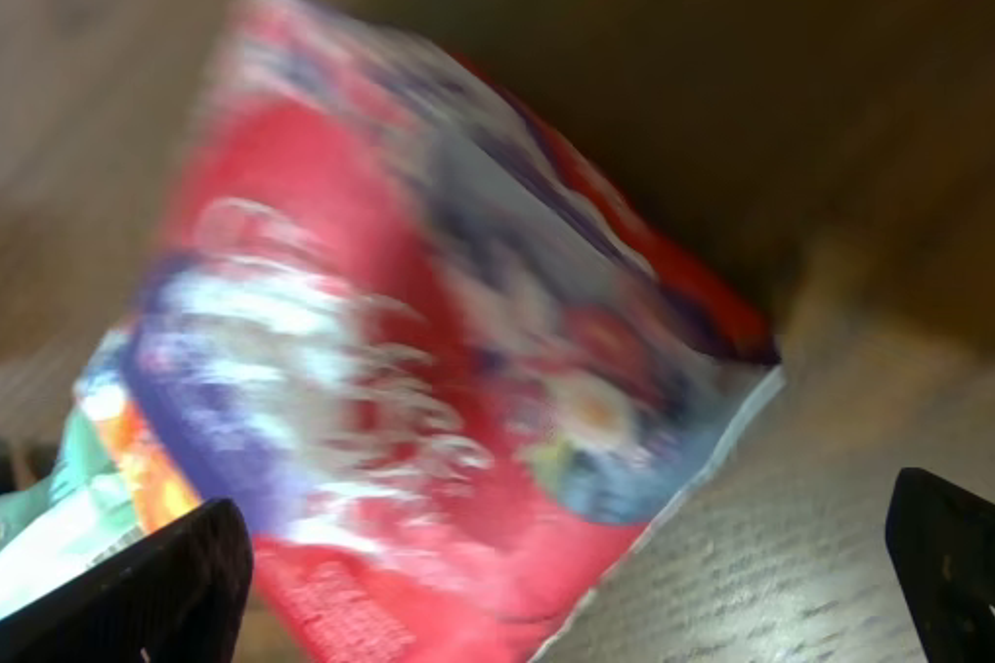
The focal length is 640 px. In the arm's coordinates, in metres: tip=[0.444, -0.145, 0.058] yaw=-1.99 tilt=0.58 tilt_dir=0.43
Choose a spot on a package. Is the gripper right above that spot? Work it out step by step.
Package: pixel (442, 368)
Spot straight below the gripper: (591, 506)
Gap right in the image: about -0.027 m
Gap up in the image: about 0.023 m
Image right, in the arm's axes = (cos(yaw), sin(yaw)) = (cos(-1.99), sin(-1.99)) = (-0.407, -0.913)
Image up, in the arm's axes = (-sin(yaw), cos(yaw)) = (0.913, -0.407)
Move = gap right * image right + gap up * image up = -0.027 * (-0.407, -0.913) + 0.023 * (0.913, -0.407) = (0.032, 0.015) m
Target = tip + move = (0.444, -0.145) + (0.032, 0.015) = (0.476, -0.130) m
Distance to move = sqrt(0.032^2 + 0.015^2) = 0.035 m
Lined up (within 0.02 m)? 0.035 >= 0.02, so no
